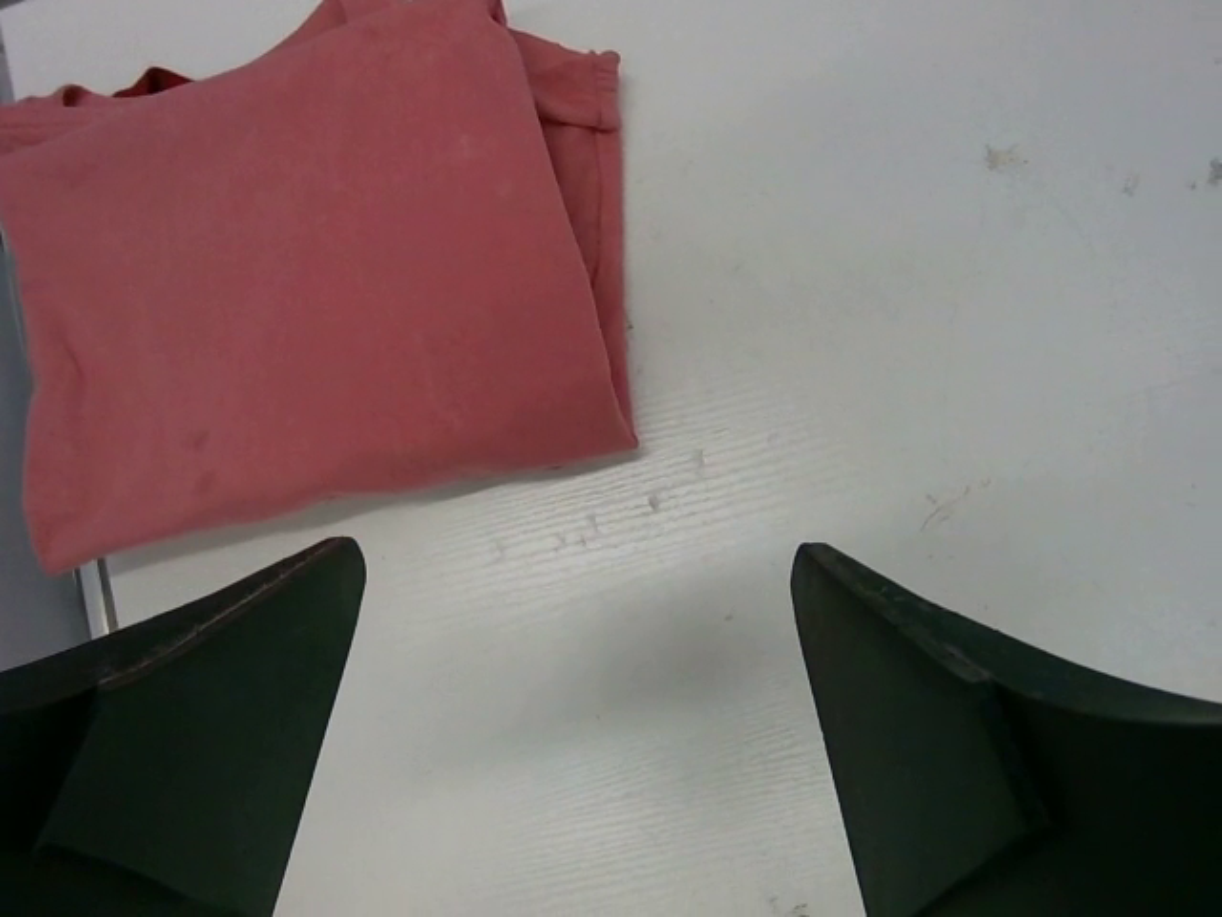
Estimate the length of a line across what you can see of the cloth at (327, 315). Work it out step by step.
Real span ≈ 19.9 cm
Edge pixels: (273, 53), (365, 492)
Span in the image = √((365 - 273)² + (492 - 53)²) = 449 px
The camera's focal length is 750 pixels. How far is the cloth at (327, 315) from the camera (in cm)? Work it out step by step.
Distance = focal length · real span / span in the image = 750 · 19.9 / 449 = 33.2 cm
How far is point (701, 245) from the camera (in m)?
0.36
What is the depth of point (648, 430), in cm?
35.4
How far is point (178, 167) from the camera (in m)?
0.34
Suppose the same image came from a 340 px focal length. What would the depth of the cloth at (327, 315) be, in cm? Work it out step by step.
Distance = focal length · real span / span in the image = 340 · 19.9 / 449 = 15.1 cm
